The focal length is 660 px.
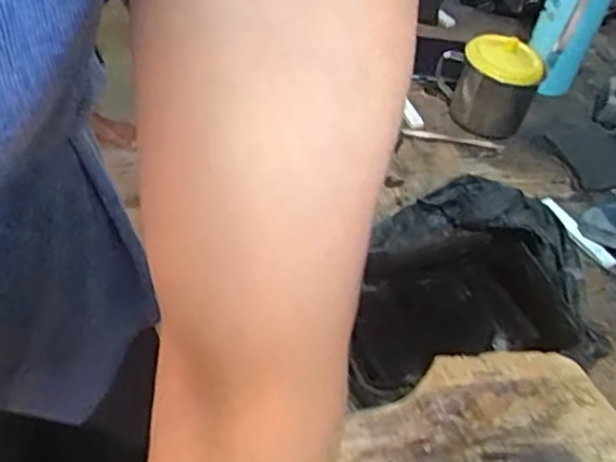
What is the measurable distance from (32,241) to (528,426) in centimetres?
32.5

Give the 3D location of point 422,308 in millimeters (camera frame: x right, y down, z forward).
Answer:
(85, 57, 502)

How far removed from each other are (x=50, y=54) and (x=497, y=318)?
15.12 inches

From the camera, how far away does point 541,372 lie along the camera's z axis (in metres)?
0.421

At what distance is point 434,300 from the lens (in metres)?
0.506

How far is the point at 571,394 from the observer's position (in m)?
0.414

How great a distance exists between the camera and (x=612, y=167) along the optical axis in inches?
26.43

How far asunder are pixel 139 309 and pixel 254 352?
372 mm

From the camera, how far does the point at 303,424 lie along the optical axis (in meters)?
0.212

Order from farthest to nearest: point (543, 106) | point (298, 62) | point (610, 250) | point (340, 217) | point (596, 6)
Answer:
point (543, 106) → point (596, 6) → point (610, 250) → point (340, 217) → point (298, 62)

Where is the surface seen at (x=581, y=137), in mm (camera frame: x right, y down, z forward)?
(285, -98, 697)

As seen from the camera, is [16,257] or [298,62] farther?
[16,257]

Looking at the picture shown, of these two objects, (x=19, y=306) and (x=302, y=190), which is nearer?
(x=302, y=190)

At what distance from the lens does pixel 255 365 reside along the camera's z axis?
203 mm

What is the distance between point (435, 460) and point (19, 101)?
0.954 feet

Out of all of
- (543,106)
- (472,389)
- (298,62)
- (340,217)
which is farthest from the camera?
(543,106)

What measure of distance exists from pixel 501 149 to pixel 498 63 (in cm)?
8.4

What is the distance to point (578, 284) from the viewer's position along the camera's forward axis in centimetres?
48.7

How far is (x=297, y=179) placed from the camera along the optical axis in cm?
18.4

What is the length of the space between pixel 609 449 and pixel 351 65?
0.313m

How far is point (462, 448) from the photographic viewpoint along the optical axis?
388 mm

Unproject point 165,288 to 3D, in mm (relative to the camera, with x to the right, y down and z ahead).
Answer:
(-47, 19, 218)

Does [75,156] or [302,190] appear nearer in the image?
[302,190]
